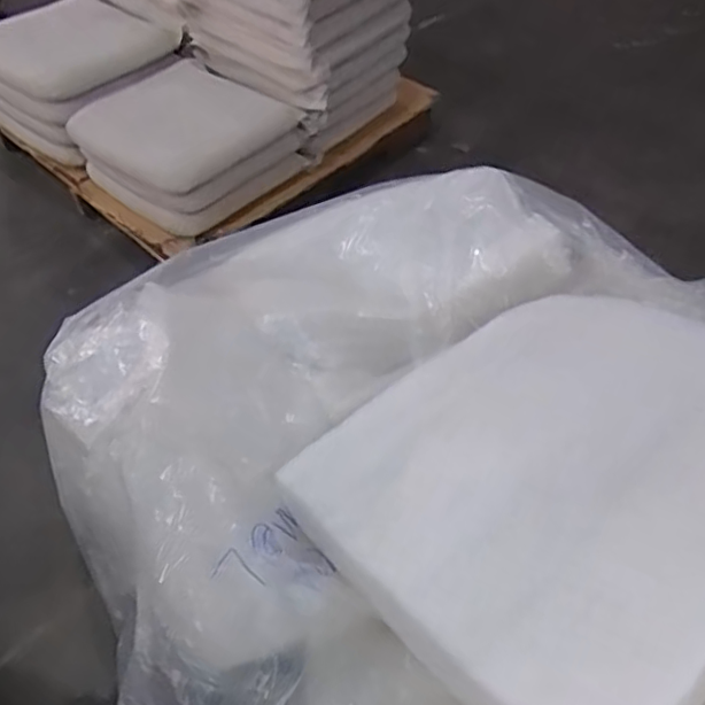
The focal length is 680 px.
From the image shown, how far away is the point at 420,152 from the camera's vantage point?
207.4cm

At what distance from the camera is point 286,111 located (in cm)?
173.1

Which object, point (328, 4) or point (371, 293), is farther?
point (328, 4)

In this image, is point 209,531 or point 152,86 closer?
point 209,531

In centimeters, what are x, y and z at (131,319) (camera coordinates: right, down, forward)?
(-31.4, -4.7, 96.5)

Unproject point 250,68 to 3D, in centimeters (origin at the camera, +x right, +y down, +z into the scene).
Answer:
(-26.5, -74.1, 177.0)

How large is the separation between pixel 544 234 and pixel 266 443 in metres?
0.613

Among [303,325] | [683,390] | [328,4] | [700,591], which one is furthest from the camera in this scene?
[328,4]

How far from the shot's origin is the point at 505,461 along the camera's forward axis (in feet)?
2.853

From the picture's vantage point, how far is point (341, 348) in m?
1.091

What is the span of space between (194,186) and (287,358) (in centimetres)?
72.6

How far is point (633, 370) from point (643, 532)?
236 mm

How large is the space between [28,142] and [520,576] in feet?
5.847

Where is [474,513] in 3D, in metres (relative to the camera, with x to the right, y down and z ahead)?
(0.150, 0.198, 0.831)

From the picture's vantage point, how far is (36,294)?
1.718 meters

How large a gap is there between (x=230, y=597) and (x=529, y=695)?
1.114 ft

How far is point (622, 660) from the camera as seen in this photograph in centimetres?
67.2

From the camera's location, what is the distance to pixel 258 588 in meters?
0.797

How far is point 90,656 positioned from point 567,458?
34.97 inches

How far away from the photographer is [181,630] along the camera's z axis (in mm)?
743

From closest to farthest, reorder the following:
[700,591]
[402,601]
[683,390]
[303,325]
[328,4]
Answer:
[700,591]
[402,601]
[683,390]
[303,325]
[328,4]

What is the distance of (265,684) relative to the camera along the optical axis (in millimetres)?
771

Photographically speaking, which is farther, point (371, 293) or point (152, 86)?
point (152, 86)
